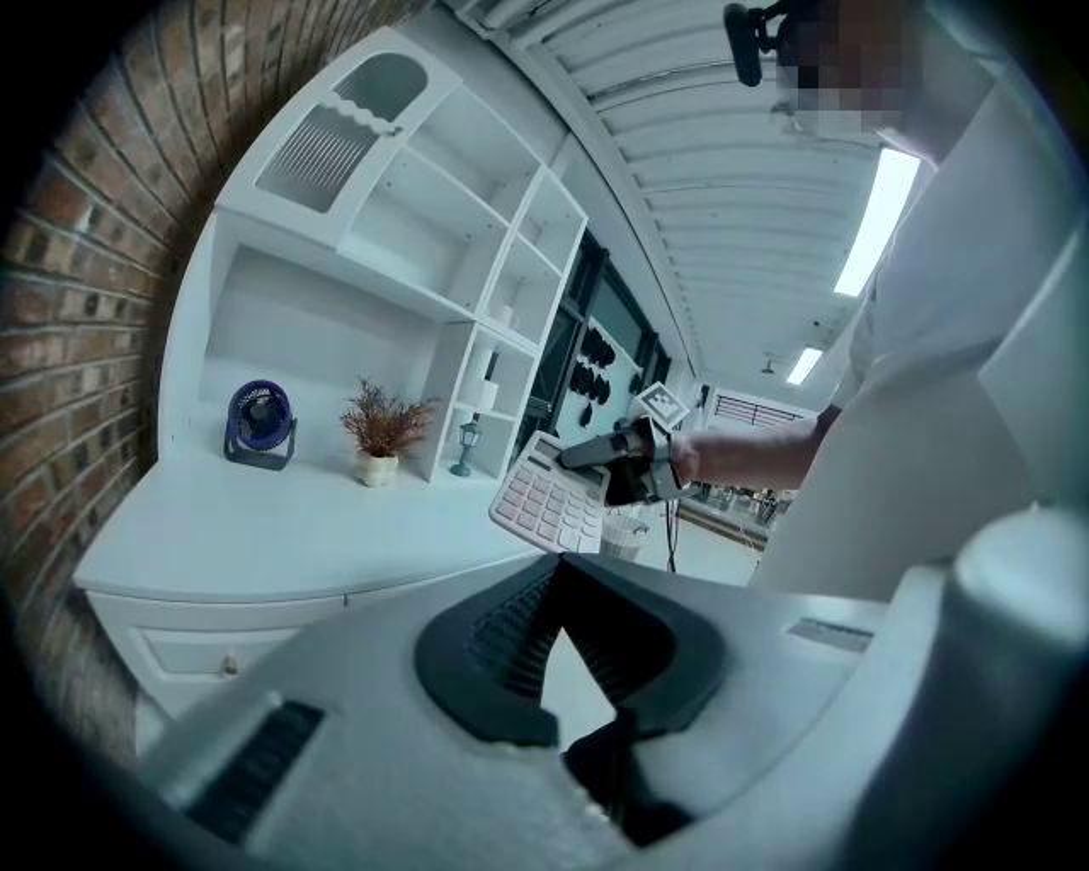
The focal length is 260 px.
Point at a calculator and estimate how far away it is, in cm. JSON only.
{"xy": [547, 497], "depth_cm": 27.4}
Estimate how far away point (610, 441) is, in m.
0.32
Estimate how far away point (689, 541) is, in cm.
304.4
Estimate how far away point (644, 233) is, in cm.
174.3
